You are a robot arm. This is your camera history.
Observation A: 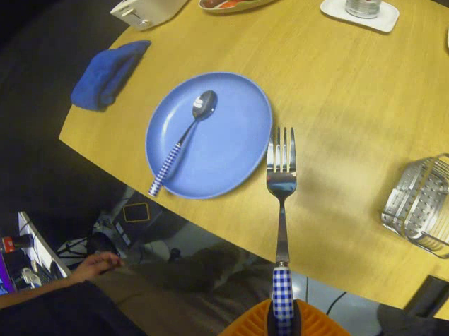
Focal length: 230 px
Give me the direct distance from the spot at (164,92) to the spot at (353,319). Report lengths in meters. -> 1.325 metres
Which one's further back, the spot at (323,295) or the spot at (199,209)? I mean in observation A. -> the spot at (323,295)
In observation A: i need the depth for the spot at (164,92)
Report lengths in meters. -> 0.419 metres
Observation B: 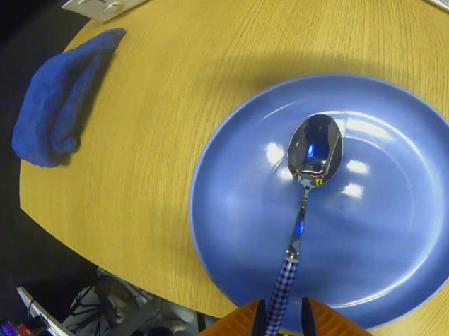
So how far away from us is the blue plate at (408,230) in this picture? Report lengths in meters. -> 0.124 metres
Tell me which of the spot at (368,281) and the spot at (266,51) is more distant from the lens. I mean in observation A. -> the spot at (266,51)
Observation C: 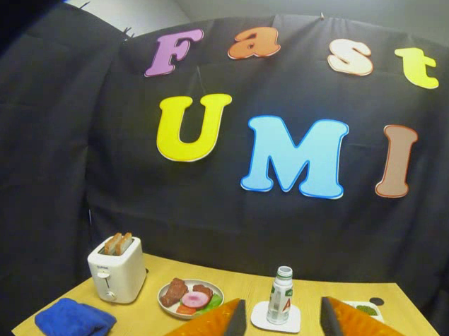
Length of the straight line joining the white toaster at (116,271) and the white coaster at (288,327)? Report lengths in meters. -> 0.508 metres
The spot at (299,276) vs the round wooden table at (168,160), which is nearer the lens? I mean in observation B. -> the spot at (299,276)
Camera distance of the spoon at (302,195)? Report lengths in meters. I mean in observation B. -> 0.153 metres
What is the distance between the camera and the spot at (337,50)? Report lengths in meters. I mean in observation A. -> 0.301 metres
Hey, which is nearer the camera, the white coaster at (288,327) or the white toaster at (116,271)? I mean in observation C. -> the white coaster
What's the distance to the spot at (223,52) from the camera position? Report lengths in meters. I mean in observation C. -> 0.891 metres
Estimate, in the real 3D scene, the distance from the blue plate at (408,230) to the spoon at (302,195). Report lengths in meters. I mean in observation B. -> 0.088 metres
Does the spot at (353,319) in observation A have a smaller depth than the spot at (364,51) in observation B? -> no
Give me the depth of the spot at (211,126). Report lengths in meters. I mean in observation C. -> 0.881 metres
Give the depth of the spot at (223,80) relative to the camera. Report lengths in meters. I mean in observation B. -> 0.191 metres
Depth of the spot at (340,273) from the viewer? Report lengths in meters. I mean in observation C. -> 0.704 metres
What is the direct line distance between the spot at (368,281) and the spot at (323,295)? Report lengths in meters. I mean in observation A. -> 0.901 metres
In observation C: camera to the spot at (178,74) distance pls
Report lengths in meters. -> 0.952 metres
